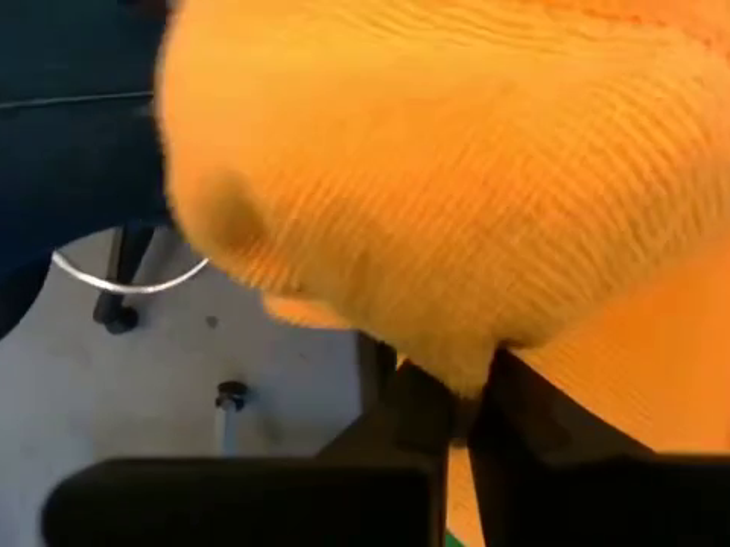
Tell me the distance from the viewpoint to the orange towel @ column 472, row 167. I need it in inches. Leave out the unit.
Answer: 2.9
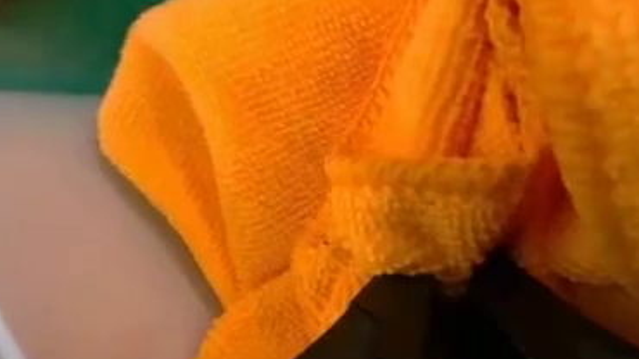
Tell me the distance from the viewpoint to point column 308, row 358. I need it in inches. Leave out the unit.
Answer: 2.4
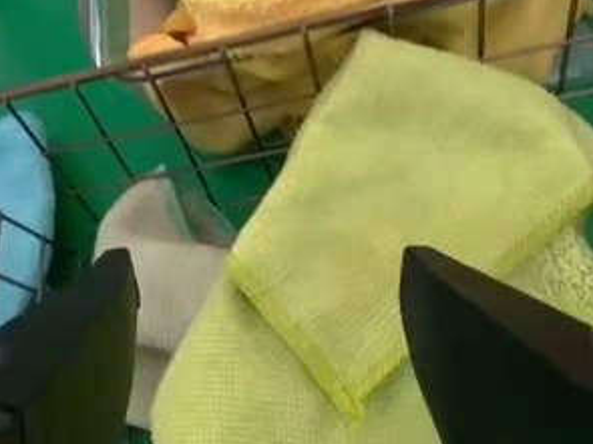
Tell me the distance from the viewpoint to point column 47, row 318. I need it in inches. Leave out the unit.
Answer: 3.0
